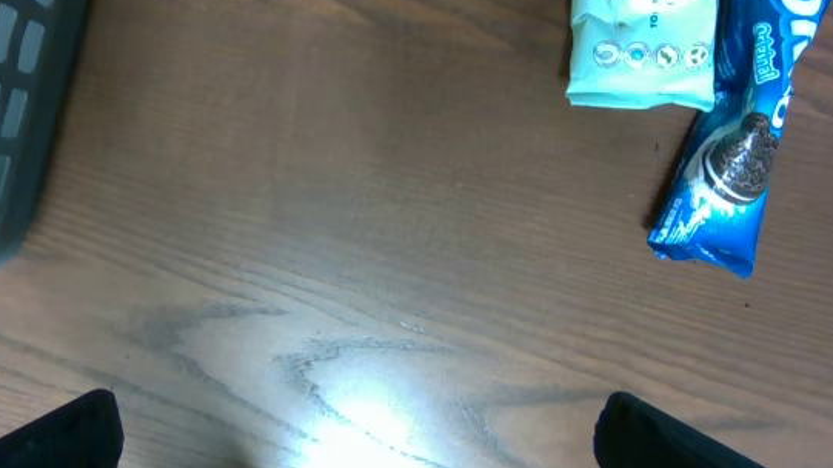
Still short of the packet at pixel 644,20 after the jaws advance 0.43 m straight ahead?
No

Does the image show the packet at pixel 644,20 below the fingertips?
No

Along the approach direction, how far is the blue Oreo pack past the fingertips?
Approximately 0.201 m

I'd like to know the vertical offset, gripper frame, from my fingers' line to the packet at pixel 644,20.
0.063 m up

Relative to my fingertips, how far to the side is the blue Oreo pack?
0.209 m to the right

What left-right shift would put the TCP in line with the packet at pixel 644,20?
0.152 m to the right

